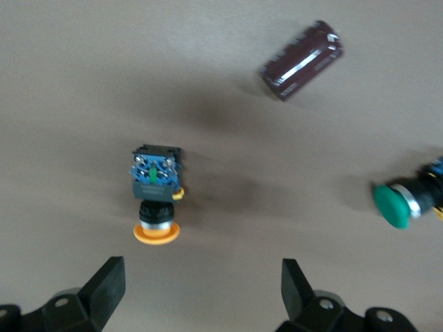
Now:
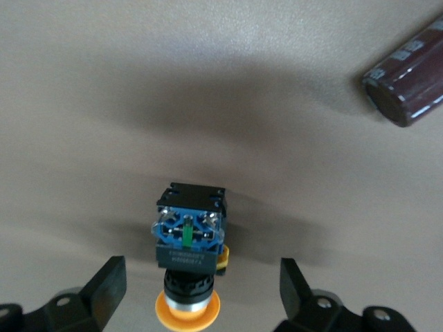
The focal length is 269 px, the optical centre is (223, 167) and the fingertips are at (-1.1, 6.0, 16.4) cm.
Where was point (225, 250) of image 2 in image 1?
[181, 190]
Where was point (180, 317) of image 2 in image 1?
[150, 235]
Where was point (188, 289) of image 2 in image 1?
[155, 213]
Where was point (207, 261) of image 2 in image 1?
[166, 192]
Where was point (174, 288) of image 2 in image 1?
[145, 213]
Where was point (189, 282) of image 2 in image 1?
[155, 208]
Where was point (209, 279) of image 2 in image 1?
[169, 208]
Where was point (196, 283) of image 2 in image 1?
[160, 209]
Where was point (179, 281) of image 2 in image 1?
[149, 208]
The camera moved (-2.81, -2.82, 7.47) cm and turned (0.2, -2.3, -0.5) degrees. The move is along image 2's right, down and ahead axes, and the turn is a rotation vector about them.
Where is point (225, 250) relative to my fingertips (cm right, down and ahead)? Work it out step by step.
Same point in image 1: (181, 190)
Lens distortion: small
Corrected for the turn = (181, 190) rotated by (-0.2, 2.3, 0.5) degrees = (192, 190)
Parallax in y = 190 - 250 = -60 px
Pixels from centre = 190 - 167 = 23 px
Depth = (focal length × move down - pixels from centre × move ahead) / parallax = (269 × (-2.82) - 23 × 7.47) / (-60) = (-758.58 - 171.81) / (-60) = -930.39 / (-60) = 15.5 cm
Right of the camera = (x - centre x) × depth / focal length = (225 - 223) × 15.5 / 269 = 0.1 cm
Down from the camera = (y - centre y) × depth / focal length = (250 - 167) × 15.5 / 269 = 4.8 cm
Offset = (right, down, depth) - fingertips = (0.1, 4.8, 15.5) - (-1.1, 6.0, 16.4) = (1.2, -1.2, -0.9) cm
Is that point where the fingertips would close? maybe
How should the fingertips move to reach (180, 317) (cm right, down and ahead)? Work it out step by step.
Same point in image 1: (150, 235)
Lens distortion: small
Corrected for the turn = (150, 235) rotated by (-0.2, 2.3, 0.5) degrees = (161, 235)
Parallax in y = 235 - 317 = -82 px
Pixels from centre = 235 - 167 = 68 px
Depth = (focal length × move down - pixels from centre × move ahead) / parallax = (269 × (-2.82) - 68 × 7.47) / (-82) = (-758.58 - 507.96) / (-82) = -1266.54 / (-82) = 15.4 cm
Right of the camera ≈ -2.5 cm
Down from the camera ≈ 8.7 cm
Offset = (right, down, depth) - fingertips = (-2.5, 8.7, 15.4) - (-1.1, 6.0, 16.4) = (-1.4, 2.7, -1.0) cm
Is that point where the fingertips would close? no
